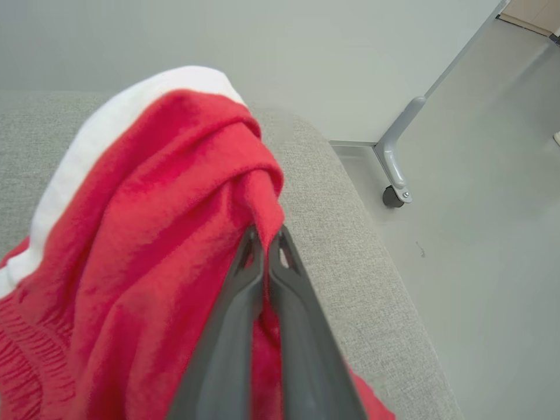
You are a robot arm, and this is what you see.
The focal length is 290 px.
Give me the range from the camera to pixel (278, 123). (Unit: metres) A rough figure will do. approximately 0.33 m
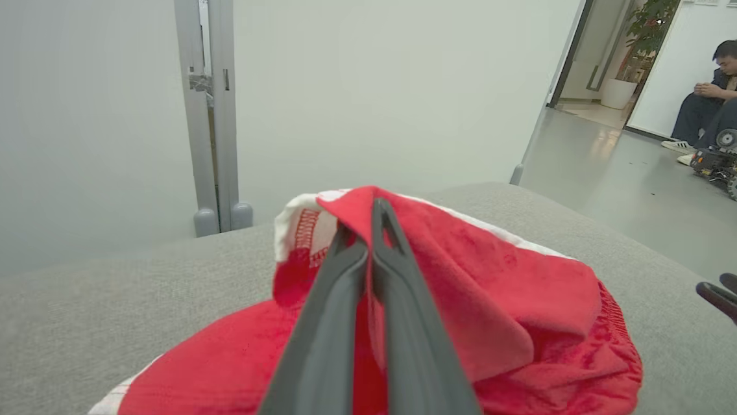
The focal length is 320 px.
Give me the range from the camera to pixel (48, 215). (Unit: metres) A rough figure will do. approximately 0.48 m
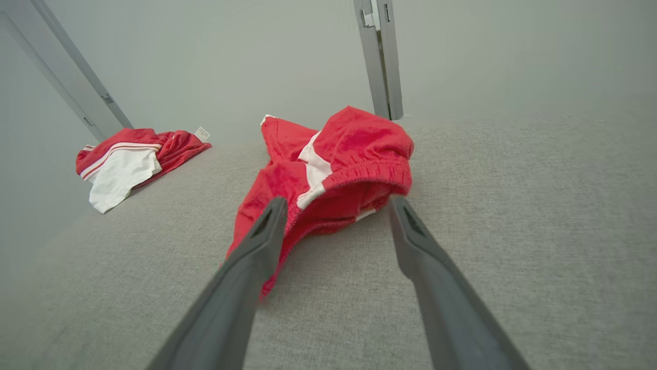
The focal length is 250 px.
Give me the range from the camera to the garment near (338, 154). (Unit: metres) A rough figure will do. approximately 0.19 m
